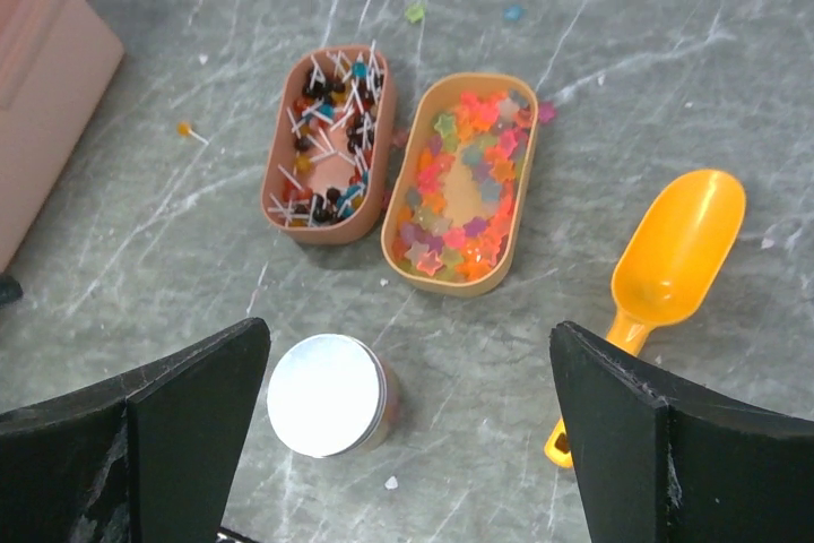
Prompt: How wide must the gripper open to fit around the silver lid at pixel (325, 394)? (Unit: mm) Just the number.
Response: 80

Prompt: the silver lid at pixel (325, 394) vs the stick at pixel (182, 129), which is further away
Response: stick

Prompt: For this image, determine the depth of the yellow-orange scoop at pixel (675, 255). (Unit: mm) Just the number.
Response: 349

